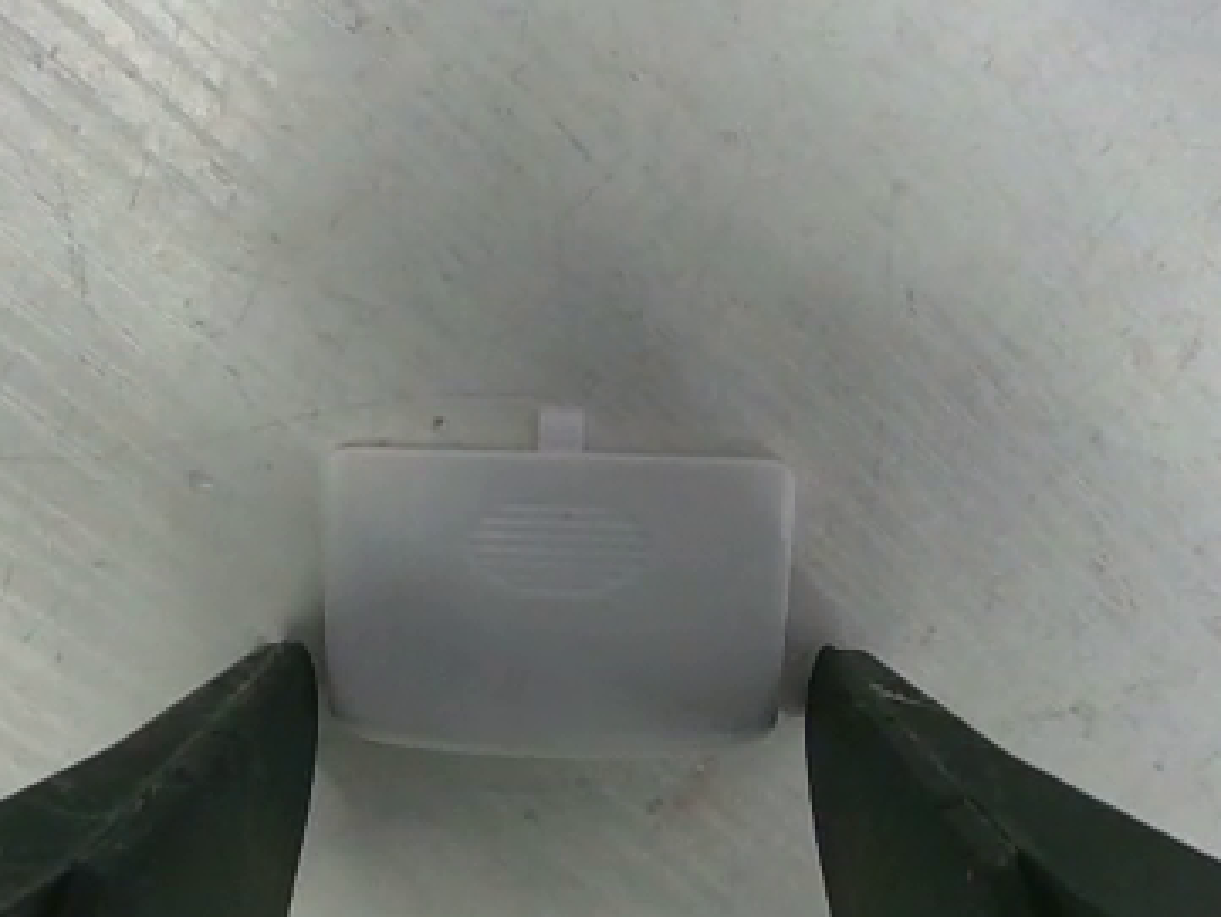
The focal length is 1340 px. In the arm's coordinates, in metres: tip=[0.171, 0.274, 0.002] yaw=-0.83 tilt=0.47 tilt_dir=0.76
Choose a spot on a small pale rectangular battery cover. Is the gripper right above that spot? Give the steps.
Small pale rectangular battery cover: at (556, 600)
Where the gripper would land: (555, 677)
Error right in the image ≈ 0.000 m
Error up in the image ≈ 0.009 m
Image right, in the arm's axes = (cos(yaw), sin(yaw)) = (cos(-0.83), sin(-0.83)) = (0.675, -0.738)
Image up, in the arm's axes = (-sin(yaw), cos(yaw)) = (0.738, 0.675)
Move = error right × image right + error up × image up = 0.000 × (0.675, -0.738) + 0.009 × (0.738, 0.675) = (0.007, 0.006) m
Target = tip + move = (0.171, 0.274) + (0.007, 0.006) = (0.178, 0.280) m
Length of the move = √(0.007² + 0.006²) = 0.009 m
Lined up (within 0.02 m)? 0.009 < 0.02, so yes
